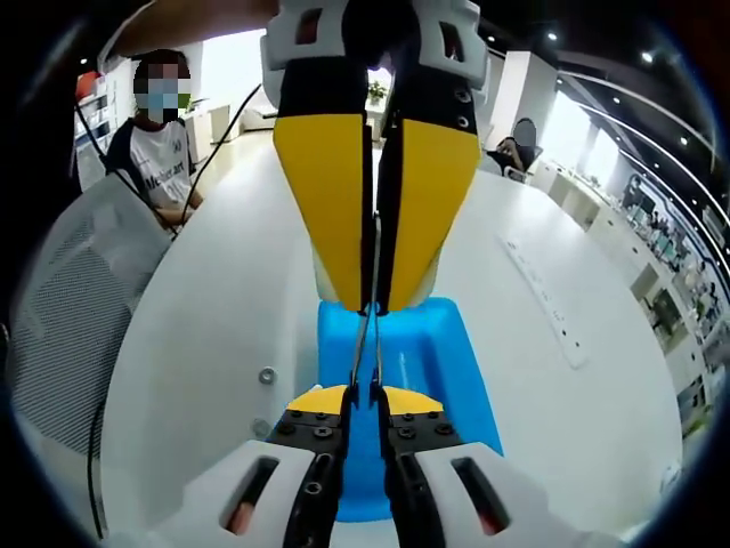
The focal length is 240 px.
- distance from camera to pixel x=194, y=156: 225.7 centimetres
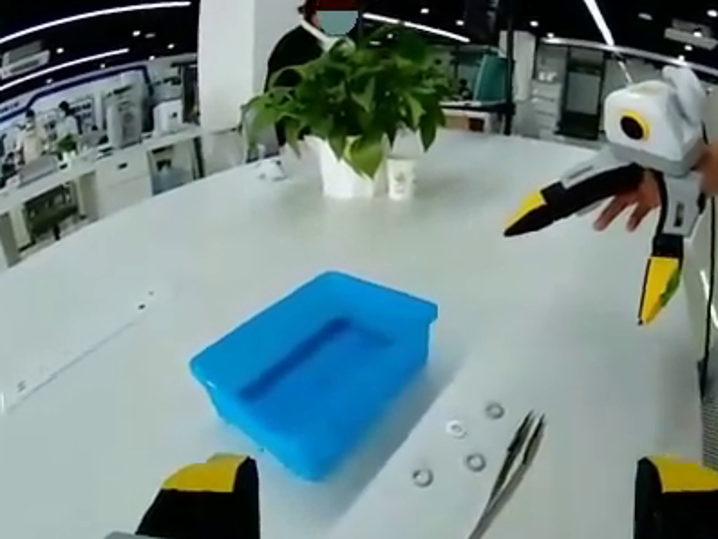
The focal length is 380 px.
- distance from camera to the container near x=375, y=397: 26.0 centimetres
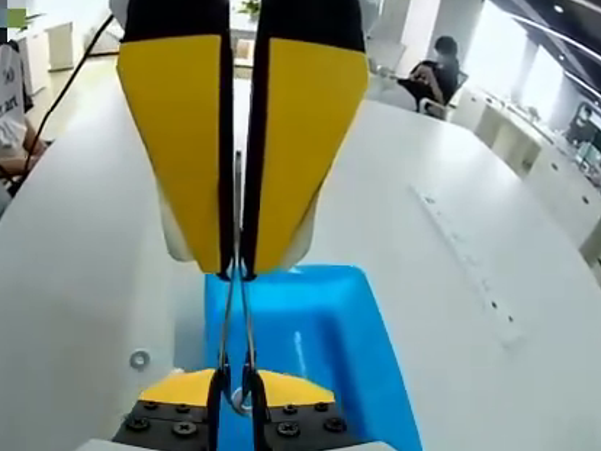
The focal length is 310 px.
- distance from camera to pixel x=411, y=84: 209.7 centimetres
